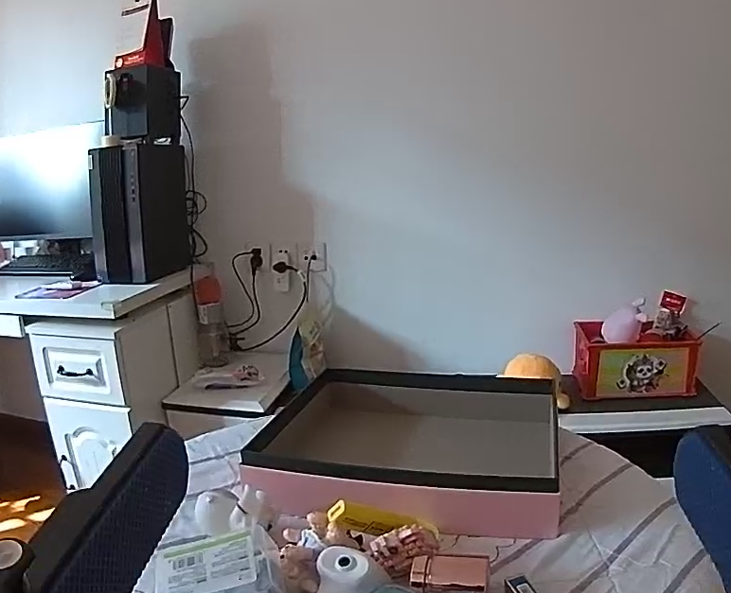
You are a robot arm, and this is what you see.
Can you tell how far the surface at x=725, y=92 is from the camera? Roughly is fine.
approx. 1.43 m

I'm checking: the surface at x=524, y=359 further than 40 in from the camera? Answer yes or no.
yes

